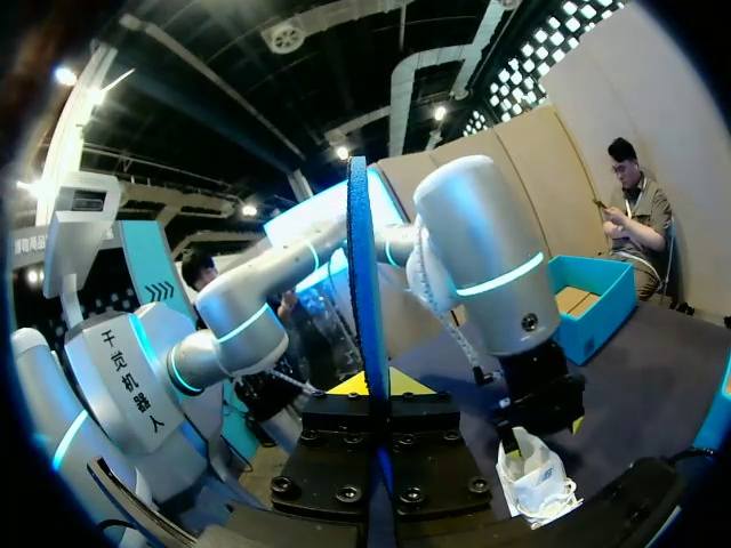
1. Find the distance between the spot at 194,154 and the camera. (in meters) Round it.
2.66 m
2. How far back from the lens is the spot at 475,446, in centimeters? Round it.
41 cm
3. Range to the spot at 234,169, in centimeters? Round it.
381 cm
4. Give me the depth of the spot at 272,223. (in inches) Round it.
70 in
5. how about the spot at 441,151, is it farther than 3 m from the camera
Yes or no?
no
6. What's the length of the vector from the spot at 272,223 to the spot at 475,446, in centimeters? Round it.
196 cm
